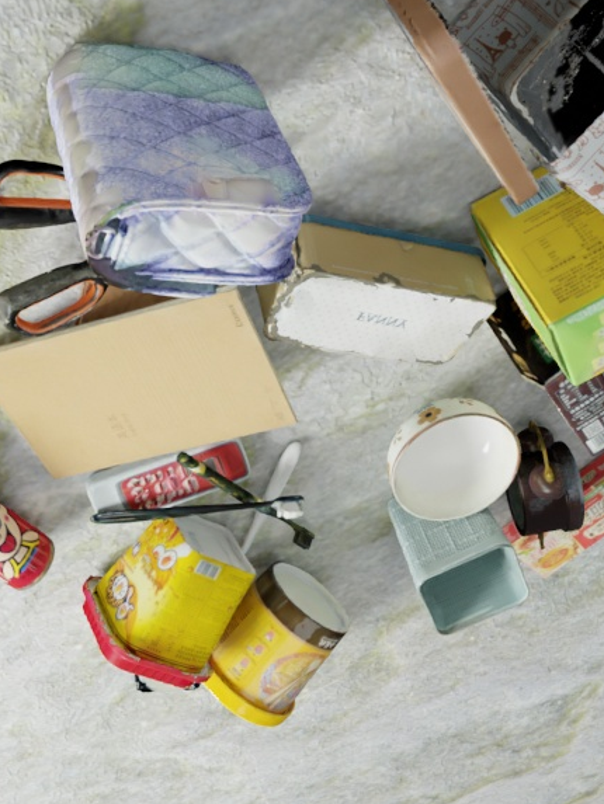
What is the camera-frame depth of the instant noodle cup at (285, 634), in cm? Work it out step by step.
Edges: (318, 581), (229, 710)
Physical span across the line of sight ≈ 14.5 cm
Apparent span = √((318 − 229)² + (710 − 581)²) = 157 px
Focal length ≈ 1290 px
Distance = focal length × physical span ÷ apparent span = 1290 × 14.5 ÷ 157 = 119.1 cm
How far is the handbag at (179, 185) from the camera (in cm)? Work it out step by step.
Edges: (64, 175), (304, 175)
Physical span across the line of sight ≈ 14.6 cm
Apparent span = 304 − 64 = 240 px
Distance = focal length × physical span ÷ apparent span = 1290 × 14.6 ÷ 240 = 78.5 cm
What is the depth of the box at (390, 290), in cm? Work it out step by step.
Edges: (260, 287), (475, 328)
Physical span across the line of sight ≈ 16.4 cm
Apparent span = √((475 − 260)² + (328 − 287)²) = 219 px
Distance = focal length × physical span ÷ apparent span = 1290 × 16.4 ÷ 219 = 96.6 cm
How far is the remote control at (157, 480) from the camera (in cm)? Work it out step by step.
Edges: (89, 498), (248, 463)
Physical span across the line of sight ≈ 13.7 cm
Apparent span = √((248 − 89)² + (498 − 463)²) = 163 px
Distance = focal length × physical span ÷ apparent span = 1290 × 13.7 ÷ 163 = 108.4 cm
